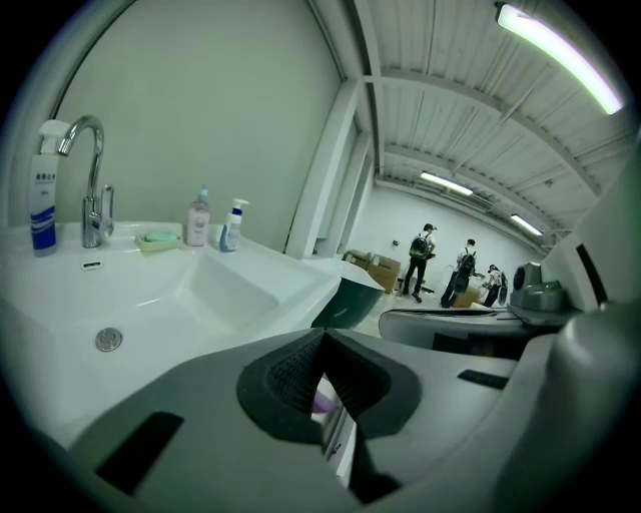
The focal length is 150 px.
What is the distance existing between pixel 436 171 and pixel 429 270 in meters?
2.438

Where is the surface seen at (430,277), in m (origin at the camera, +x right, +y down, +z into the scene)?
(2.882, 0.624, 3.536)

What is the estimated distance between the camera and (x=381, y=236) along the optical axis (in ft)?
12.597

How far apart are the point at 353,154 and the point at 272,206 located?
5.753 ft

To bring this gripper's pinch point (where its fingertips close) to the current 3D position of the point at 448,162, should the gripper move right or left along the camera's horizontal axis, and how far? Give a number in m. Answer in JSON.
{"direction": "right", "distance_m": 2.348}

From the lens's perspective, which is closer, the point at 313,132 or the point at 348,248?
the point at 313,132

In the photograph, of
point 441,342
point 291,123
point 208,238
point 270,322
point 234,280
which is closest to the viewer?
point 441,342

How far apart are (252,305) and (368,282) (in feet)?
4.137

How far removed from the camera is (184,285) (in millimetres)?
325

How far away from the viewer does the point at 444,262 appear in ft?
11.097

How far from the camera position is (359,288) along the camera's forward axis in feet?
2.835

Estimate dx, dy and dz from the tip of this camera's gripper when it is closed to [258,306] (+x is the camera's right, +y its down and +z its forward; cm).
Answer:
(-14.1, 5.6, 18.4)

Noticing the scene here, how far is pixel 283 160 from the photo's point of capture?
0.939 m

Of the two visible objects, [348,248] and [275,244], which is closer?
[275,244]

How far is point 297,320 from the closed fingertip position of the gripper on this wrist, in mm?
114

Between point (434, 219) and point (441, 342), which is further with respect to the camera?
point (434, 219)

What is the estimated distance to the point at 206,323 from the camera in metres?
0.281

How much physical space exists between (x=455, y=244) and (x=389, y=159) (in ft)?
9.028

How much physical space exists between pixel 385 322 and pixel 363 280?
1.494 meters

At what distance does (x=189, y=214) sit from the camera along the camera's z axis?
0.351 meters

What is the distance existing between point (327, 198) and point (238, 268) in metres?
1.234

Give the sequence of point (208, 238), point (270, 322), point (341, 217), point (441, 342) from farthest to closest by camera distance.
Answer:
point (341, 217) > point (208, 238) > point (270, 322) > point (441, 342)

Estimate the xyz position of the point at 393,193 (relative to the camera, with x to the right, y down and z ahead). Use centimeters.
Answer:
(185.7, -157.7, 362.1)

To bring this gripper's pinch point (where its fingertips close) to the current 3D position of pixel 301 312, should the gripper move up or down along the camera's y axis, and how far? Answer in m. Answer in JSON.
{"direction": "down", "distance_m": 0.038}

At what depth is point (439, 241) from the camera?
3378 millimetres

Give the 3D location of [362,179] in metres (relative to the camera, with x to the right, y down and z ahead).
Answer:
(0.788, -1.473, 2.788)

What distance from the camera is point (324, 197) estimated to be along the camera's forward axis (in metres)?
1.349
